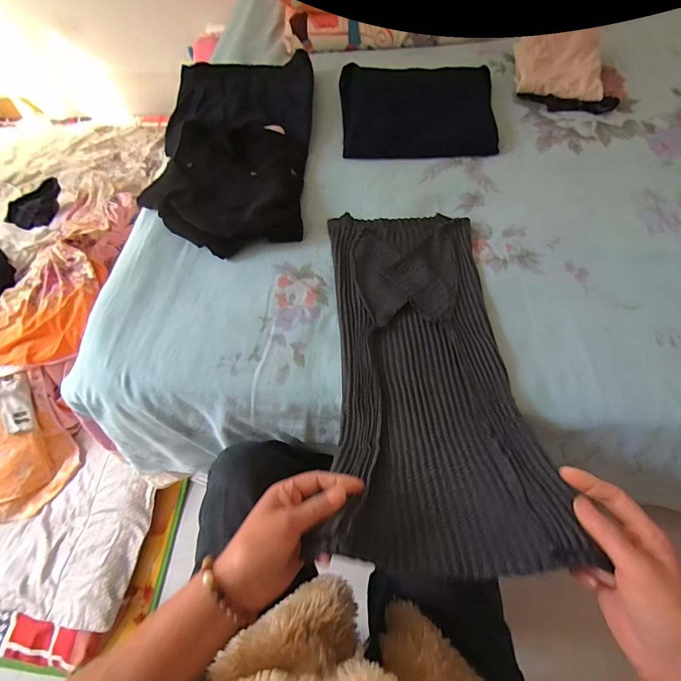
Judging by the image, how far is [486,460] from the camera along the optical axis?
42.0cm

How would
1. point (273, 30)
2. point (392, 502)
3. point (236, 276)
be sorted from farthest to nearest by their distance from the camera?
point (273, 30)
point (236, 276)
point (392, 502)

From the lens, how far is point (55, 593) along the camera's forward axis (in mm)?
809

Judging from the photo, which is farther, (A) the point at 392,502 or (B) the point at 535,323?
(B) the point at 535,323

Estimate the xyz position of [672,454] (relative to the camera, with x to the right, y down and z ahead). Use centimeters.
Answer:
(42.4, 14.6, 47.7)

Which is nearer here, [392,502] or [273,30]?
[392,502]

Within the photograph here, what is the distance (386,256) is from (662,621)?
517 millimetres

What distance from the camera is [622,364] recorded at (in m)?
0.50

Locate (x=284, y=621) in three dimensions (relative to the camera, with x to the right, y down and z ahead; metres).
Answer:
(-0.054, 0.270, 0.358)

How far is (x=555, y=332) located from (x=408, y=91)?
0.56 metres

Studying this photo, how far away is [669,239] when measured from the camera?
597 millimetres

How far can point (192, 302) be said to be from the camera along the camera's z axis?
594 millimetres

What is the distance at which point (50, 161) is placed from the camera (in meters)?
1.47

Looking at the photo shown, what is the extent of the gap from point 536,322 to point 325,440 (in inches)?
13.94

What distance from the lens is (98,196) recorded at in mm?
1253

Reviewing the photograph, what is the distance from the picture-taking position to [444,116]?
744mm

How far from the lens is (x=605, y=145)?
710 millimetres

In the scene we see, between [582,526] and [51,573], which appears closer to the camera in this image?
[582,526]

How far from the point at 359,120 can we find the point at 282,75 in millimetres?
226

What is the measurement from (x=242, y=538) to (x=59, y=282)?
994 millimetres

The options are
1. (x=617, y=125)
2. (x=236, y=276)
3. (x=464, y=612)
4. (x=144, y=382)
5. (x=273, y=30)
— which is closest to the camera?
(x=464, y=612)

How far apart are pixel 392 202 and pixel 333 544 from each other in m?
0.57

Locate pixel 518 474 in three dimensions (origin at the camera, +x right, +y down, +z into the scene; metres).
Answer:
(0.187, 0.141, 0.391)
